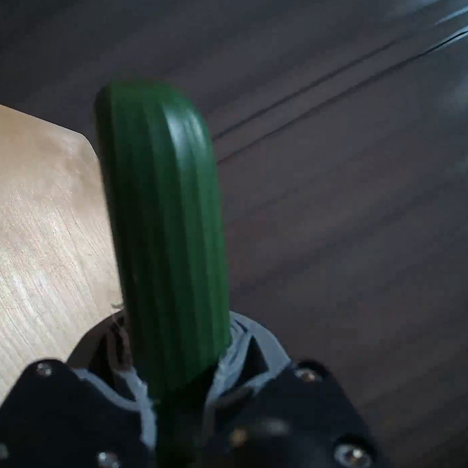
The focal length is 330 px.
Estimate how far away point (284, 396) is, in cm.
7.1
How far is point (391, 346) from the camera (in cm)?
109.5
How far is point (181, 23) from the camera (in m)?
1.08
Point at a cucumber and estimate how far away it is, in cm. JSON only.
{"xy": [166, 231], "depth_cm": 7.4}
